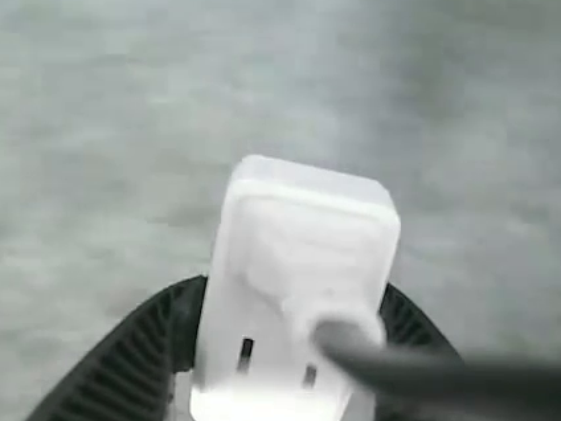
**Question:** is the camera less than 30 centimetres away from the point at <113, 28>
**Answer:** Yes

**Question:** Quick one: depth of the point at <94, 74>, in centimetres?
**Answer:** 21.0 centimetres

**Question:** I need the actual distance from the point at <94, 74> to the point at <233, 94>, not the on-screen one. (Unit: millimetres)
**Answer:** 49 millimetres

